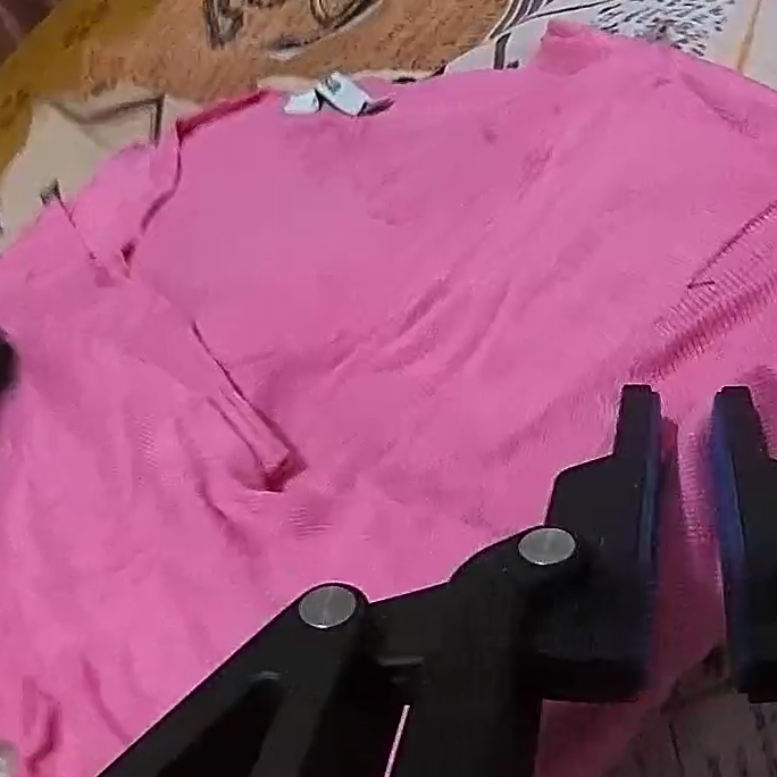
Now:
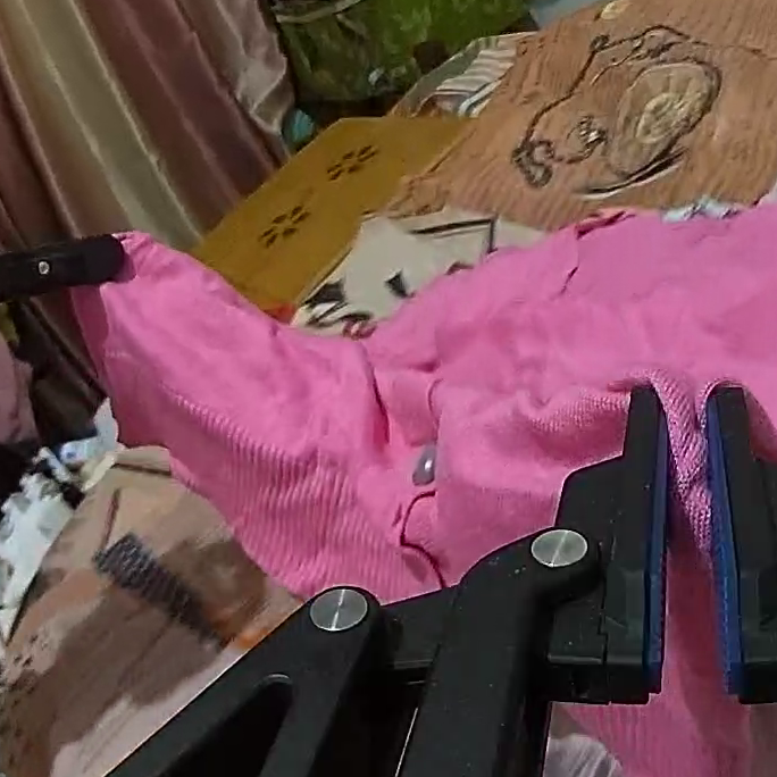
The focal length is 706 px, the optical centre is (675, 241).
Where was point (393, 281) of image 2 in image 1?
[48, 193]
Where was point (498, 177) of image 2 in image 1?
[179, 36]
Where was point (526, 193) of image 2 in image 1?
[205, 56]
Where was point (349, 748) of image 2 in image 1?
on the gripper
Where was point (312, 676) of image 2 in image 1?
on the gripper
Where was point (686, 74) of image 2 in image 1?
out of view
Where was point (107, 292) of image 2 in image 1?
moved
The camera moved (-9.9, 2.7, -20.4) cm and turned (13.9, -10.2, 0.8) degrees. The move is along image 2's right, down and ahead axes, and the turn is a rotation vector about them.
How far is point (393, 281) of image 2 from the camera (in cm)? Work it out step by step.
Match in image 1: (48, 193)
Lens distortion: too large to triangulate
Depth ≈ 59.7 cm
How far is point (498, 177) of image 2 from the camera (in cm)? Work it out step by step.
Match in image 1: (179, 36)
Lens distortion: too large to triangulate
Depth ≈ 66.8 cm
